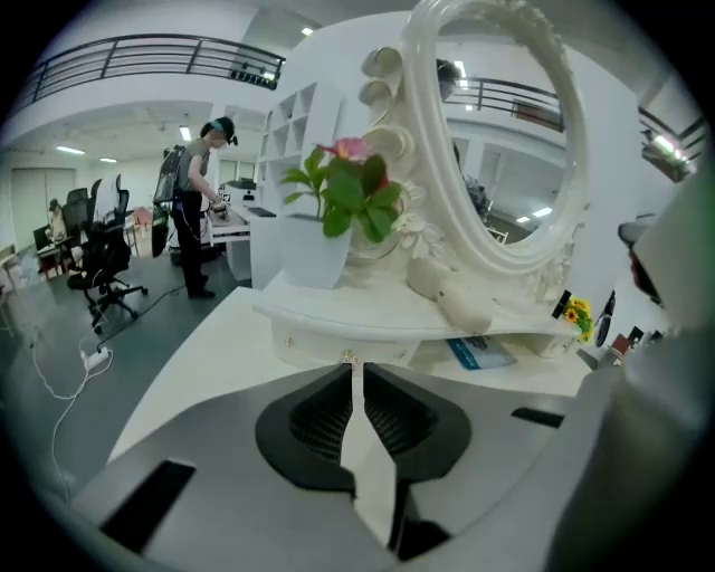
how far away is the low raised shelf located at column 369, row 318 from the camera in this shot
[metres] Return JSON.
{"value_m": 0.156}

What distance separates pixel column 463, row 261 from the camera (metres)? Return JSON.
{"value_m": 0.262}

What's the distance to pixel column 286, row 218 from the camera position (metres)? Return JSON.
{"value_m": 0.138}

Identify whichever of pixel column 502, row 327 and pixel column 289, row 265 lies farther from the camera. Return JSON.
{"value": "pixel column 502, row 327"}

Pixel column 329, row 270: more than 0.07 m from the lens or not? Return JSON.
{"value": true}

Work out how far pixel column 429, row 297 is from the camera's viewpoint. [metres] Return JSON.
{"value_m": 0.211}

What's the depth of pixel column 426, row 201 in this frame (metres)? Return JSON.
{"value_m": 0.218}

